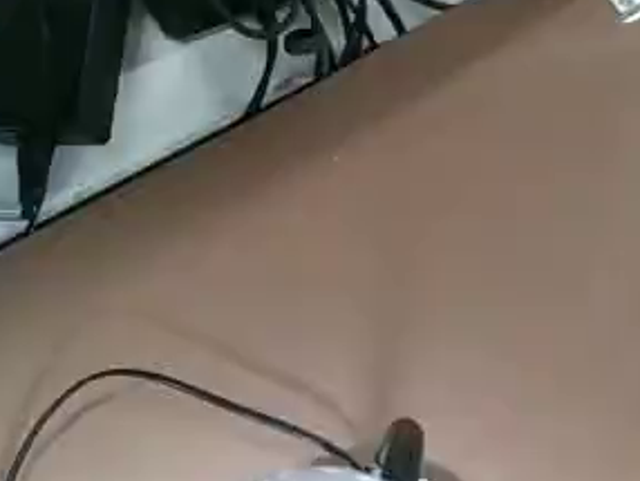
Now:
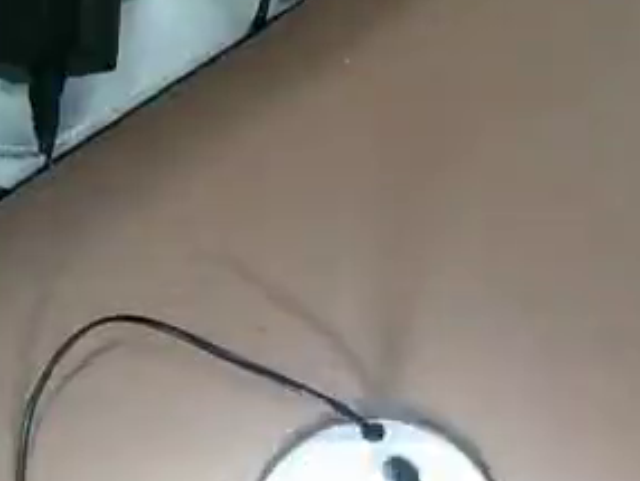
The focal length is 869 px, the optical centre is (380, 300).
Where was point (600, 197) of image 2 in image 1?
[570, 316]
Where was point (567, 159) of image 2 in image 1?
[541, 275]
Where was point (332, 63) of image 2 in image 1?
[321, 157]
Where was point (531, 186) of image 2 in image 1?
[504, 298]
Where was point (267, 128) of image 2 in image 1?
[251, 216]
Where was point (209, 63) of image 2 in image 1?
[200, 144]
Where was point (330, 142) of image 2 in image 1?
[312, 235]
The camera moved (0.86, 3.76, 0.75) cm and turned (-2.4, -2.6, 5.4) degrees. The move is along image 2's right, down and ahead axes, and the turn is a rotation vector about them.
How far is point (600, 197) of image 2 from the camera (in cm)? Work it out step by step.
Match in image 1: (570, 316)
Lens distortion: small
With the camera's turn undone = (570, 316) rotated by (2.4, 2.6, -5.4) degrees = (611, 260)
Parallax in y = 260 - 197 = 63 px
Pixels from centre = 260 - 300 = -40 px
Depth = (focal length * move down - pixels from centre * move ahead) / parallax = (869 * 3.76 - (-40) * 0.75) / 63 = (3267.44 - (-30)) / 63 = 3297.44 / 63 = 52.3 cm
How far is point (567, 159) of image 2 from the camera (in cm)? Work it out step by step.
Match in image 1: (541, 275)
Lens distortion: small
With the camera's turn undone = (541, 275) rotated by (2.4, 2.6, -5.4) degrees = (578, 221)
Parallax in y = 221 - 159 = 62 px
Pixels from centre = 221 - 300 = -79 px
Depth = (focal length * move down - pixels from centre * move ahead) / parallax = (869 * 3.76 - (-79) * 0.75) / 62 = (3267.44 - (-59.25)) / 62 = 3326.69 / 62 = 53.7 cm
